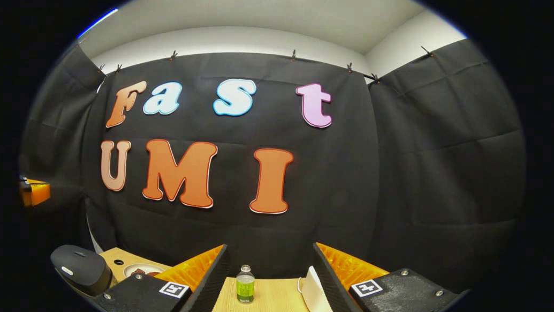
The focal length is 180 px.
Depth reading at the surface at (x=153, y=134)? 0.655 m
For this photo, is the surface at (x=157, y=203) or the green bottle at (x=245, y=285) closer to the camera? the green bottle at (x=245, y=285)
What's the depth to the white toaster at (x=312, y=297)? 0.347 m
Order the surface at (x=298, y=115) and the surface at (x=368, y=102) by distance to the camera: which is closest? the surface at (x=298, y=115)
